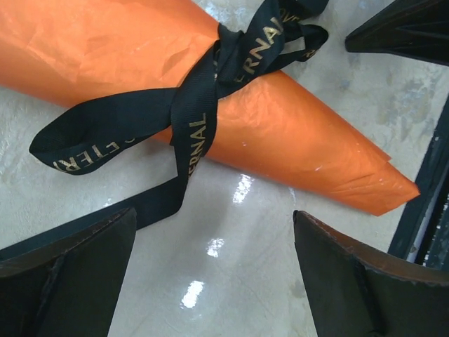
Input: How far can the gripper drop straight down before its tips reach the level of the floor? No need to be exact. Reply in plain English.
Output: The fingertips are 68 millimetres off the floor.
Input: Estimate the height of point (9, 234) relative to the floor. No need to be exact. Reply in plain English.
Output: Relative to the floor, the height of point (9, 234) is 0 millimetres.
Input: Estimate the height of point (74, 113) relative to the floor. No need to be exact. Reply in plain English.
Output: Measured up from the floor, point (74, 113) is at 51 millimetres.
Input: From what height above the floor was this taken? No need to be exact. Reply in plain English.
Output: The lens's height over the floor is 215 millimetres.
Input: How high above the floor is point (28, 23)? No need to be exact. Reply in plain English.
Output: Point (28, 23) is 67 millimetres above the floor.
